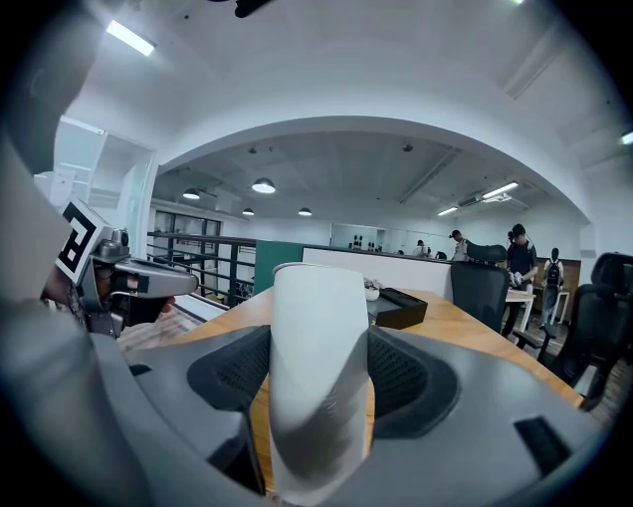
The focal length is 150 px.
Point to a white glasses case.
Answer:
[319, 369]

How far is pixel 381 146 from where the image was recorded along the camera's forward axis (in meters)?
2.821

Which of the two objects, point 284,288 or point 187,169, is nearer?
point 284,288

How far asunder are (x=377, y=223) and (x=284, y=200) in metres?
3.908

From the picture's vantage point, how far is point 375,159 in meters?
3.327

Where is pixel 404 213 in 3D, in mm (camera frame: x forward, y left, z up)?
(5167, -3359, 1528)

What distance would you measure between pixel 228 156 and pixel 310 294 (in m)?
4.787

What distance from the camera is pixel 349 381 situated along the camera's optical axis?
0.072 m

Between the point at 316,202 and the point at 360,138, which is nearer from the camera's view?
the point at 360,138

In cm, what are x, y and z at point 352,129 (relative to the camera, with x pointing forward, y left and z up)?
(118.7, -34.6, 118.7)

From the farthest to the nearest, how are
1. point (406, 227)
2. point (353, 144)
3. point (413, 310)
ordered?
point (406, 227) → point (353, 144) → point (413, 310)

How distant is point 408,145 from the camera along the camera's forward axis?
6.713 feet

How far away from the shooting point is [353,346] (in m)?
0.080

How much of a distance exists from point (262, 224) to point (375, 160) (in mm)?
5071

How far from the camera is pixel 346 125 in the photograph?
3.715ft

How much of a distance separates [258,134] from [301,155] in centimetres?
252.5

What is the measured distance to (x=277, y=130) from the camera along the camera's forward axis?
1.276 metres

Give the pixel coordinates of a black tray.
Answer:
(397, 307)

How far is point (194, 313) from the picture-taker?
1407mm
